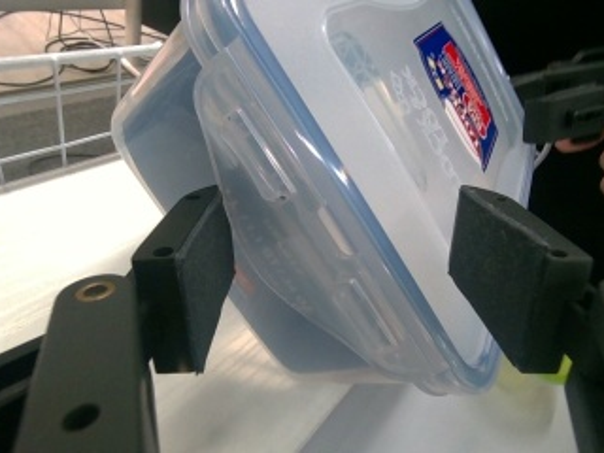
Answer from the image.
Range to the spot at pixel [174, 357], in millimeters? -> I'd estimate 82 millimeters.
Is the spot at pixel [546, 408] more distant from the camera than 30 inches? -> No.
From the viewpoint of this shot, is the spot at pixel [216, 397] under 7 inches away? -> No.
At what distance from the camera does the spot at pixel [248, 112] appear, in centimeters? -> The camera is 10.3 centimeters from the spot at pixel [248, 112].
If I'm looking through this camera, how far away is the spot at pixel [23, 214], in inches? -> Estimated at 15.7 inches.
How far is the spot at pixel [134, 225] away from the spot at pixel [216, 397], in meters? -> Around 0.206 meters.
